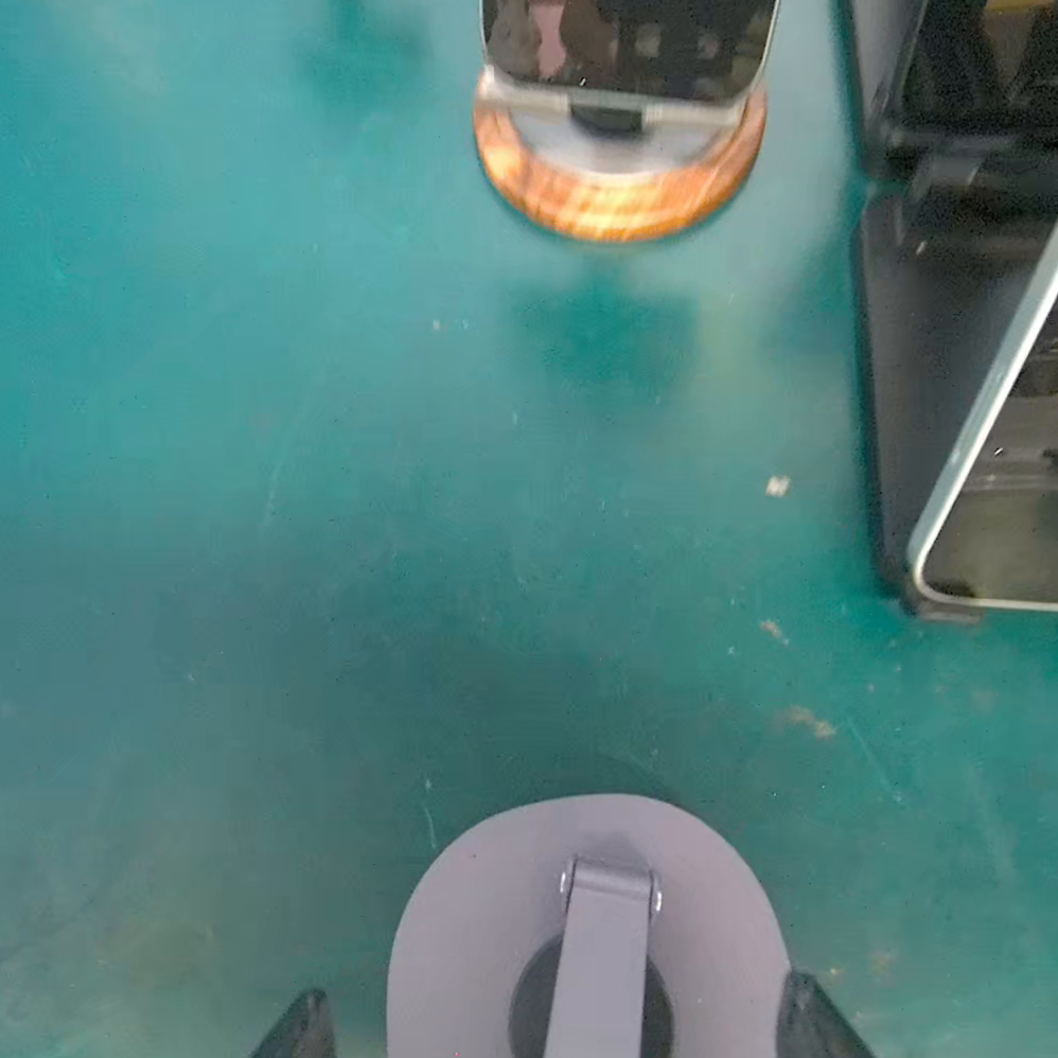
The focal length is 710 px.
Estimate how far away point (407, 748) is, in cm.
17.7
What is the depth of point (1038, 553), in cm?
13.2
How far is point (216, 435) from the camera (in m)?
0.203
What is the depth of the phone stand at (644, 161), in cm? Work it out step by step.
Real size: about 8.3 cm
Edges: (478, 150), (750, 168)
Size in the image = sqrt((750 - 478)^2 + (168 - 150)^2) = 273 px
Depth = focal length * real size / size in the image = 710 * 8.3 / 273 = 21.6 cm
